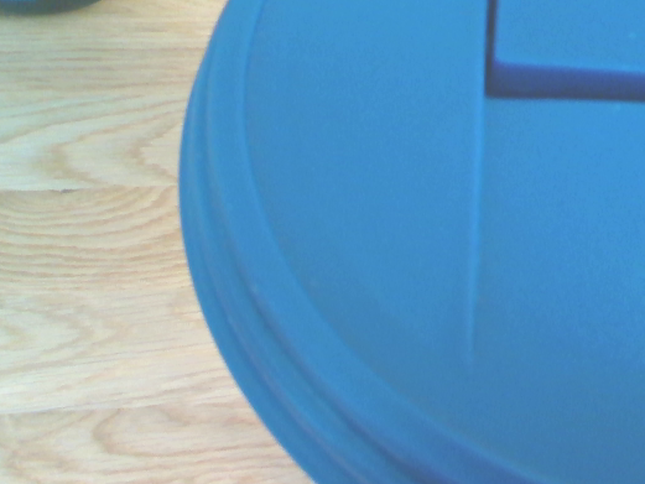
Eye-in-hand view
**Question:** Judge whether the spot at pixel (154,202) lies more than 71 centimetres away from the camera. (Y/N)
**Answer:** N.

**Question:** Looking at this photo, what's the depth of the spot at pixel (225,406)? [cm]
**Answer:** Its depth is about 30.9 centimetres.

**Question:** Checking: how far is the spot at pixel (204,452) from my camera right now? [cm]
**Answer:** The depth is 30.0 centimetres.

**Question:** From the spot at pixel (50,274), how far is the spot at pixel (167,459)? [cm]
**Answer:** Looks like 10.0 centimetres.

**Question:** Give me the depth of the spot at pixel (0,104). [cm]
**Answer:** Depth: 37.4 centimetres.

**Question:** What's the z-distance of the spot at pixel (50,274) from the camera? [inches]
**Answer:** It's 13.2 inches away.

